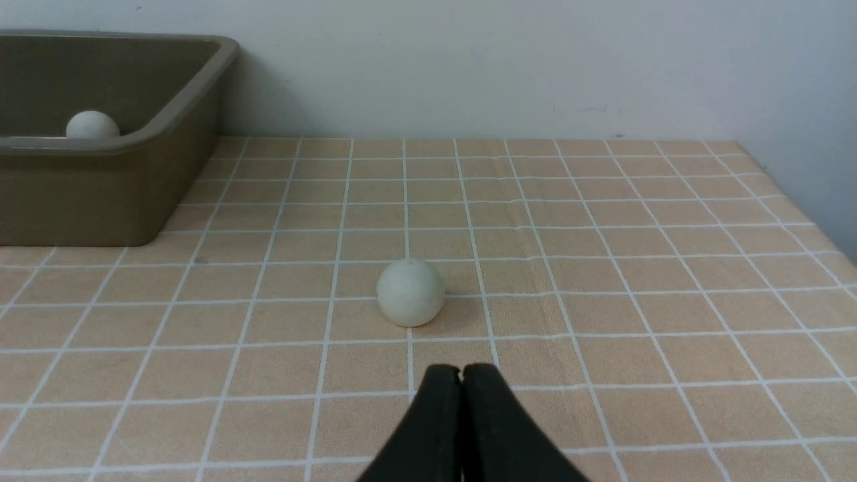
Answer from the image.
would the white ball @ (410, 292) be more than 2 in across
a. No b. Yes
a
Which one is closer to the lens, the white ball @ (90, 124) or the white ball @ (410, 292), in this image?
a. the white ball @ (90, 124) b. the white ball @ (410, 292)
b
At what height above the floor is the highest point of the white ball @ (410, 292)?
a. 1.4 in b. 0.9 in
a
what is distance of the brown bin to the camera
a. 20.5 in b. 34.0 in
a
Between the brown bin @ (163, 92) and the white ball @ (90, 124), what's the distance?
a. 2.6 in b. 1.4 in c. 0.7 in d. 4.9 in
a
